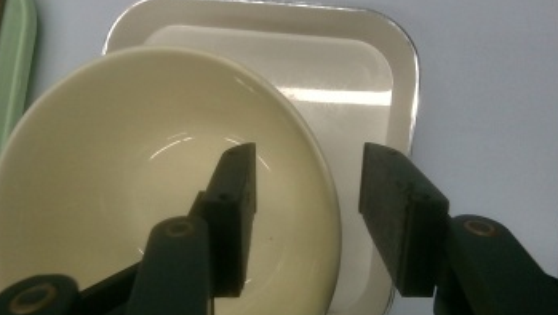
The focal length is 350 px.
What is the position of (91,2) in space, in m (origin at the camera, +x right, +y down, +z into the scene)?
(-0.104, -0.087, 0.190)

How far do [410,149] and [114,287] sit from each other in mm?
136

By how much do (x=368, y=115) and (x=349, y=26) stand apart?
0.04 meters

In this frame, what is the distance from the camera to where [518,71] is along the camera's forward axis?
15.9 centimetres

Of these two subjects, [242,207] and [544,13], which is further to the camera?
[544,13]

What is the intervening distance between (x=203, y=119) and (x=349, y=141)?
70 mm

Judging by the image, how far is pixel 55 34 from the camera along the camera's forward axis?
0.19m

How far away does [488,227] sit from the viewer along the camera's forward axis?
6.7 centimetres

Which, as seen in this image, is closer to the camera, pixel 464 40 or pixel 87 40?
pixel 464 40

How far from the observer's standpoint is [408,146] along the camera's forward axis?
160 millimetres

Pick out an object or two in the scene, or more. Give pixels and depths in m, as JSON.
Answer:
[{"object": "bowl", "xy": [138, 195], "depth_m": 0.162}]

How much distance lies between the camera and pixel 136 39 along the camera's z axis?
0.594ft

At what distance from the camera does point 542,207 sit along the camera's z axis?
159 millimetres

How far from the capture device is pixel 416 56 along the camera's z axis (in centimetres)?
16.0

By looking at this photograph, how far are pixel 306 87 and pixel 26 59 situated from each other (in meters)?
0.16

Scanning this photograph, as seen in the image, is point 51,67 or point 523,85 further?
point 51,67

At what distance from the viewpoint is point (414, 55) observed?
0.16 metres

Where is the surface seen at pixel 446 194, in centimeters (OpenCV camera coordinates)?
(7.9, 1.7, 16.4)
